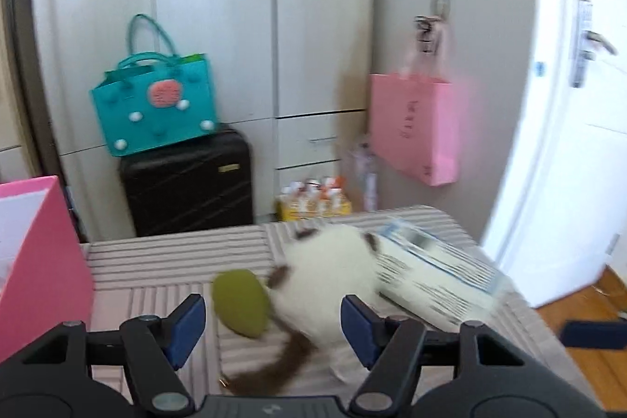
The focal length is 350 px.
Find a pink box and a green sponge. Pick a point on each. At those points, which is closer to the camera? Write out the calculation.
Pink box: pixel (35, 259), depth ≈ 16.8 cm
Green sponge: pixel (242, 308), depth ≈ 23.9 cm
Compare the depths: 16.8 < 23.9
Closer: pink box
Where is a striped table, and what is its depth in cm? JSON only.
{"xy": [156, 259], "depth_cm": 31.7}
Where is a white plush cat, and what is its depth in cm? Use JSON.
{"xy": [327, 283], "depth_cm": 21.9}
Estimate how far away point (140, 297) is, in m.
0.277
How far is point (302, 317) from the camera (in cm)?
22.1
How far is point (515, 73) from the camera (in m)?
0.543
